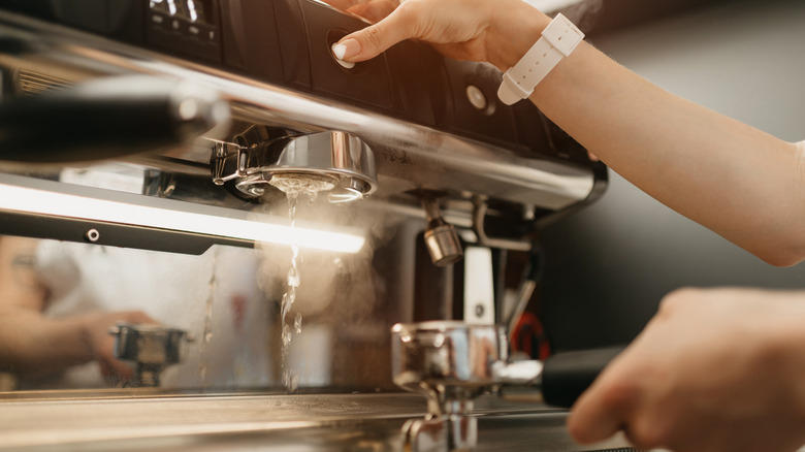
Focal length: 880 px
<question>Could you estimate how far the white wristwatch is from the camera?
Options: 2995 millimetres | 554 millimetres | 972 millimetres | 1706 millimetres</question>
<answer>554 millimetres</answer>
<question>Could you estimate how far point (210, 326) is from the camera?
Options: 283 millimetres | 78 millimetres | 149 millimetres | 538 millimetres</question>
<answer>538 millimetres</answer>
<question>Could you estimate how far point (141, 270) is from the camera?
Options: 286 millimetres | 1707 millimetres | 941 millimetres | 518 millimetres</question>
<answer>518 millimetres</answer>
<question>Could you estimate how far point (691, 331) is from the camera?
Options: 178 millimetres | 631 millimetres | 95 millimetres | 335 millimetres</question>
<answer>335 millimetres</answer>
<question>Could you estimate how far point (180, 27) is from the camera?
Options: 441 millimetres | 141 millimetres | 249 millimetres</question>
<answer>441 millimetres</answer>
<question>Between the white wristwatch @ (540, 60) and point (141, 270), what's the distance?
Options: 133 millimetres | 63 millimetres | 277 millimetres | 579 millimetres</question>
<answer>277 millimetres</answer>
